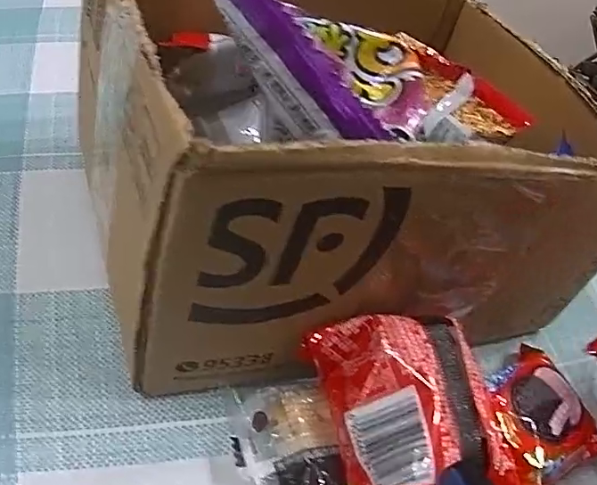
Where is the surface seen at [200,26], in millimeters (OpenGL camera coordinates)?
(-48, 116, -272)

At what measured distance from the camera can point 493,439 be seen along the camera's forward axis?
0.631ft

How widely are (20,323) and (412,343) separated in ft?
0.54

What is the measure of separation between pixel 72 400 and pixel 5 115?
215 mm

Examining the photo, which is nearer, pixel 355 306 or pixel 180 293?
pixel 180 293

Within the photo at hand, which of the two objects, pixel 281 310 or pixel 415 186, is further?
pixel 281 310

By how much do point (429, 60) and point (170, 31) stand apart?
13.3 centimetres

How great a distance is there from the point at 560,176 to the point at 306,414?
0.427 feet

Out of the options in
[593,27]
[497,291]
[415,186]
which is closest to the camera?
[415,186]

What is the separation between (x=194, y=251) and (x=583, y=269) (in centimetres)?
20.0

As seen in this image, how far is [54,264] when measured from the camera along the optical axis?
0.24m

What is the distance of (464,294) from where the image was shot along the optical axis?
0.23 m

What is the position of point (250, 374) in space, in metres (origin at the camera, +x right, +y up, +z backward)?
(-0.019, -0.054, -0.219)

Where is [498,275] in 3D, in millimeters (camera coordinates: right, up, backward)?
(85, -12, -222)

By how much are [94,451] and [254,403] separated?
0.07 m

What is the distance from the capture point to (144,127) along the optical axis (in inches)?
6.00

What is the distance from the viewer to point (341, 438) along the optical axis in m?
0.19

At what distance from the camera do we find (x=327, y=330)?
207 mm

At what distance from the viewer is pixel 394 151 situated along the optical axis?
0.15 metres

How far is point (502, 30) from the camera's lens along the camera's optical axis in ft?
1.02

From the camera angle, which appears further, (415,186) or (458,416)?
(458,416)

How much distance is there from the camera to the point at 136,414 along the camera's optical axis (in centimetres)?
20.1

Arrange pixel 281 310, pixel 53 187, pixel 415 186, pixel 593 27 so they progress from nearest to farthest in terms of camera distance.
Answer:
1. pixel 415 186
2. pixel 281 310
3. pixel 53 187
4. pixel 593 27
